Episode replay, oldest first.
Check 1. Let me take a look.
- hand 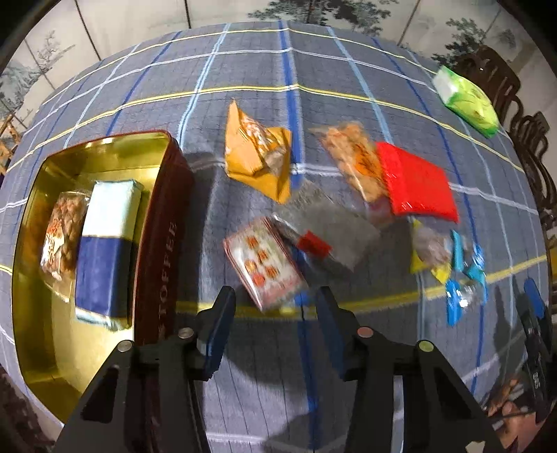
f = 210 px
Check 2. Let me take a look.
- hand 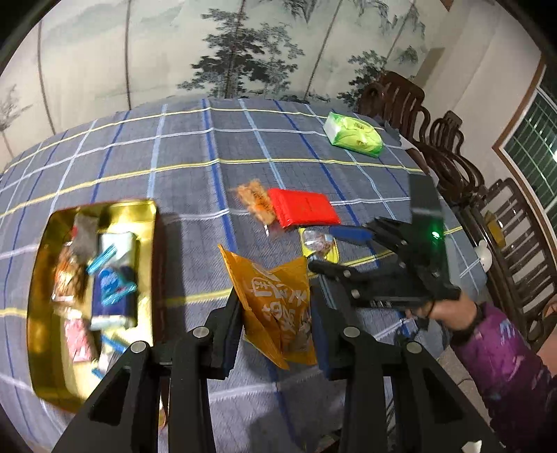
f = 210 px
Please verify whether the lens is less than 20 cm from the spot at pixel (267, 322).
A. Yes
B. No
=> A
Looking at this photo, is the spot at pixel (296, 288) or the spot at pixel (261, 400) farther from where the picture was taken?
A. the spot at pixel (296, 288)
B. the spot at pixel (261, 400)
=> B
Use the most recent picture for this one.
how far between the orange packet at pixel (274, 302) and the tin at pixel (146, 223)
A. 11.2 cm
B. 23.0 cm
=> B
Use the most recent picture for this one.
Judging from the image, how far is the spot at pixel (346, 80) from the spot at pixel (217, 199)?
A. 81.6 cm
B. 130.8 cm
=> B
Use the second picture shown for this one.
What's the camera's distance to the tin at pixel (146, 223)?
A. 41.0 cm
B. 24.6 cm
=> B
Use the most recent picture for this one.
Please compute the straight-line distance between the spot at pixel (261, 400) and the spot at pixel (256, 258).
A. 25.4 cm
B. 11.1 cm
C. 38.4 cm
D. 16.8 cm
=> D
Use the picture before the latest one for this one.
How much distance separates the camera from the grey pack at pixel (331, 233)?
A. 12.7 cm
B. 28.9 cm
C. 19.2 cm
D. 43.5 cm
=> A
